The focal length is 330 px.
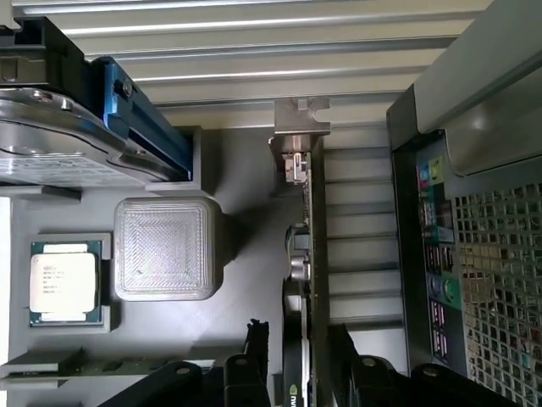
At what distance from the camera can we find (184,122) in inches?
9.48

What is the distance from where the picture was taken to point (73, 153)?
12.9 centimetres

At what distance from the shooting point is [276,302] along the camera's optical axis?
0.226m

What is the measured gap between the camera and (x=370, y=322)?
231 millimetres

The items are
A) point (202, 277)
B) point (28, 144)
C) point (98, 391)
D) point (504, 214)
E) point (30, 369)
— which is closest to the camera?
point (202, 277)

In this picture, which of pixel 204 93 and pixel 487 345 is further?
pixel 204 93

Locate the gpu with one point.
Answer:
[310, 212]

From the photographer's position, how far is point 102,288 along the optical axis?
0.222m

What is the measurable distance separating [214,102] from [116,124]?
0.143 m

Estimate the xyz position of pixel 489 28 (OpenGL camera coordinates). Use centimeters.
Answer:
(8.1, 6.7, -12.3)

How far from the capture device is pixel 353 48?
0.804 ft

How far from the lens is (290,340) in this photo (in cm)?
15.0

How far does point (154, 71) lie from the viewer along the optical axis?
0.244 m

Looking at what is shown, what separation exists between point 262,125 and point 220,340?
153 mm

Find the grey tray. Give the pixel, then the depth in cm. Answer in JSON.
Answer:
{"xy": [245, 194], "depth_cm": 23.2}

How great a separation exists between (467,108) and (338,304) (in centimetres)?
14.8

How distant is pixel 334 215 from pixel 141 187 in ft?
0.439

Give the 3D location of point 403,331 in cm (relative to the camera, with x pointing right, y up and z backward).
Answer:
(9.2, -8.6, -22.9)

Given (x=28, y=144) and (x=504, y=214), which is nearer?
(x=28, y=144)
